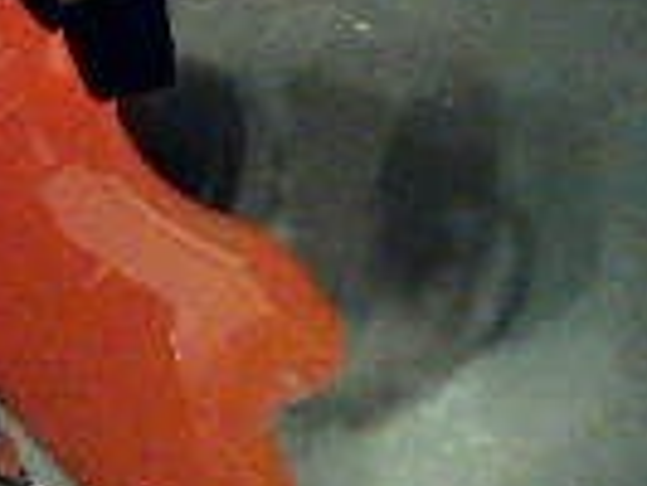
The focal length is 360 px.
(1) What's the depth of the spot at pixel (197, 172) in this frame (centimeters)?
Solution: 29.3 centimeters.
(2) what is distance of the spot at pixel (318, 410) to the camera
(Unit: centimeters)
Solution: 23.8 centimeters.
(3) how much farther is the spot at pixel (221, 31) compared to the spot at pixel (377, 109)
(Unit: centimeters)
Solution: 6.0 centimeters.
